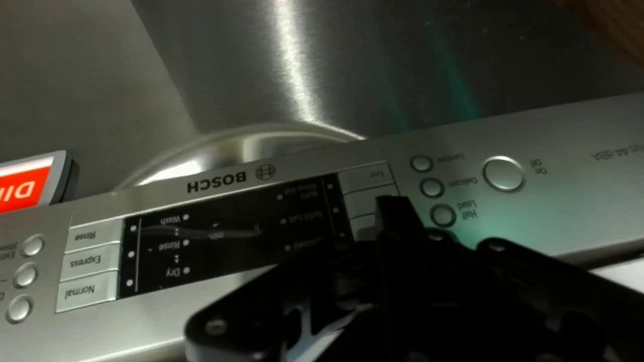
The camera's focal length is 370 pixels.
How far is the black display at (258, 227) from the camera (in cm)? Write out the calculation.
Real size ~ 11.9 cm
Edge pixels: (121, 258), (344, 208)
Size in pixels = sqrt((344 - 121)**2 + (258 - 208)**2) = 229 px
Depth = focal length * real size / size in pixels = 370 * 11.9 / 229 = 19.2 cm
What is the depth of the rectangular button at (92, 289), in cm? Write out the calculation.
Real size ~ 2.9 cm
Edge pixels: (57, 297), (116, 284)
Size in pixels = sqrt((116 - 57)**2 + (297 - 284)**2) = 60 px
Depth = focal length * real size / size in pixels = 370 * 2.9 / 60 = 17.9 cm
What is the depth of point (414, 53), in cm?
30.1
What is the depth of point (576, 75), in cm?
26.8
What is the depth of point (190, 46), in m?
0.341
